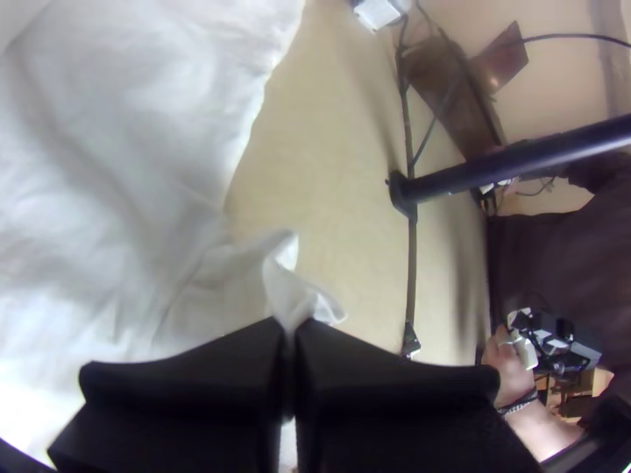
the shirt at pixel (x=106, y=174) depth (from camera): 0.13 meters.
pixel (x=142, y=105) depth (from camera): 0.14 meters.
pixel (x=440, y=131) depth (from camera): 0.50 meters.
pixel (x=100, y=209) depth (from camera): 0.12 meters.
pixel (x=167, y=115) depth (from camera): 0.15 meters.
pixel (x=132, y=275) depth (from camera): 0.13 meters.
